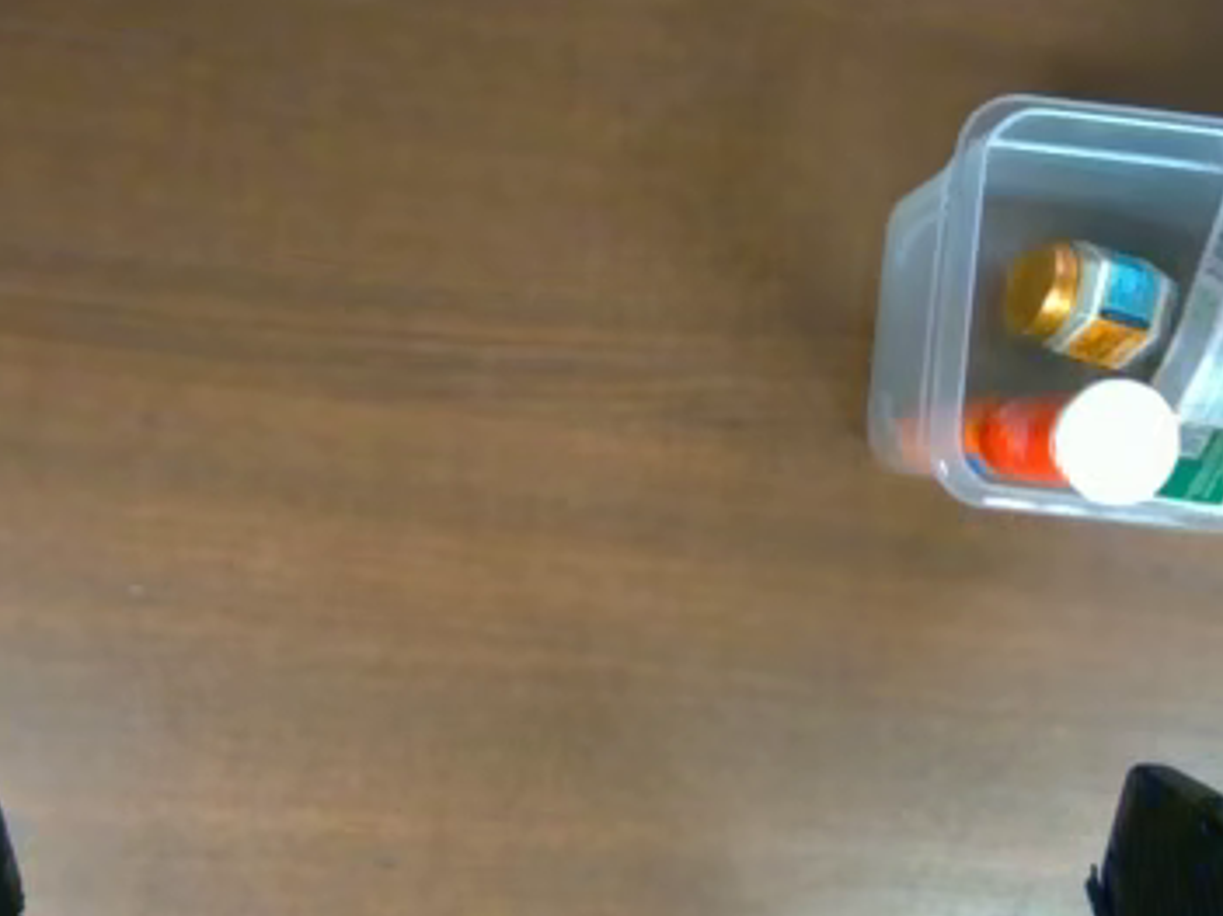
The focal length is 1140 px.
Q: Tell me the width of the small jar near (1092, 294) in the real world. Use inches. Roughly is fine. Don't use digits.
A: Two inches.
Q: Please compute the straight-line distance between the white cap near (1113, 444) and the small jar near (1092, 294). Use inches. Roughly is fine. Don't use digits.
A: Five inches.
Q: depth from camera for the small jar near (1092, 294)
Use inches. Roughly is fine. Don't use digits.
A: Sixteen inches.
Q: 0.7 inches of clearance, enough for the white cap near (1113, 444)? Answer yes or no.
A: No.
